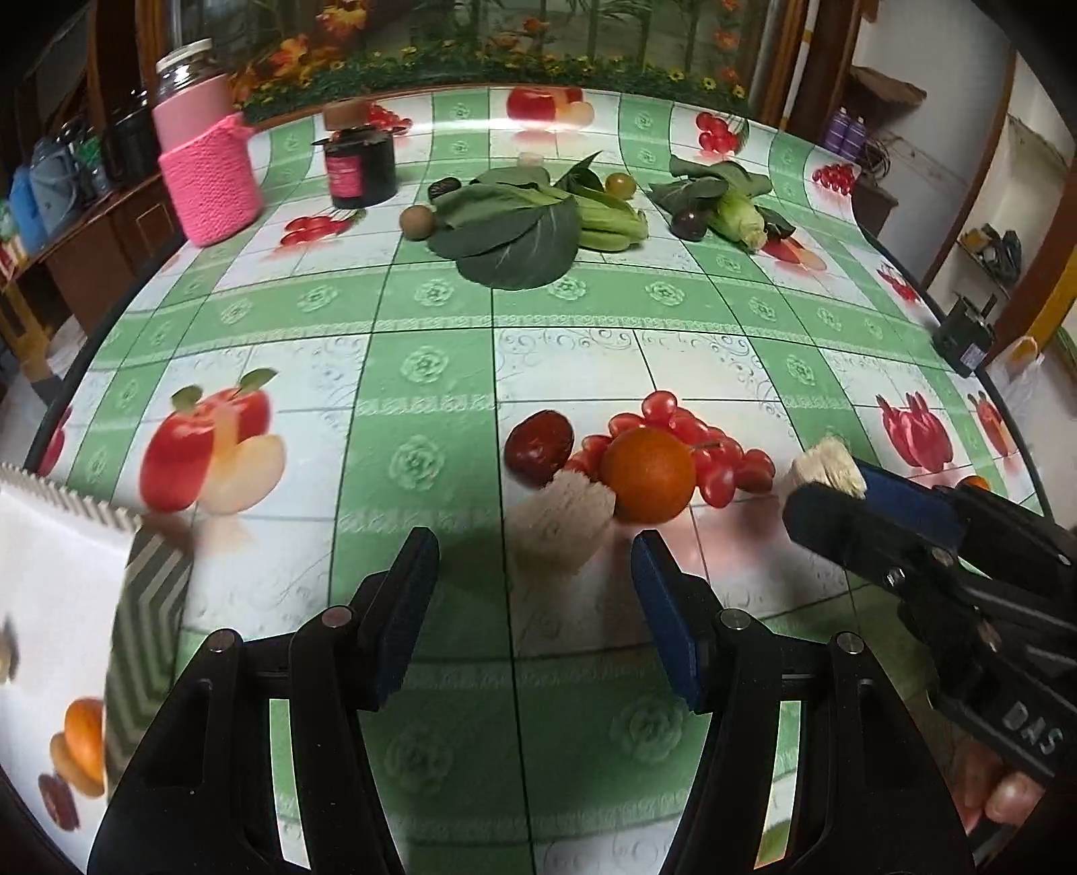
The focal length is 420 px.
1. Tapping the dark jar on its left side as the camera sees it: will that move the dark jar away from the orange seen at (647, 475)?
No
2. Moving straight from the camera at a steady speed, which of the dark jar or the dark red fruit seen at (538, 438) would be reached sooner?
The dark red fruit
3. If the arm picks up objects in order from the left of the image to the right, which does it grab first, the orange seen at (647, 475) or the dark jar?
The dark jar
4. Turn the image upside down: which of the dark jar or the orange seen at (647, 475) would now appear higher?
The orange
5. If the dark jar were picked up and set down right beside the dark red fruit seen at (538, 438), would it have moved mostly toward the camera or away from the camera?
Toward the camera
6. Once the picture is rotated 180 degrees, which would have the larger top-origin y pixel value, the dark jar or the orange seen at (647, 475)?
The dark jar
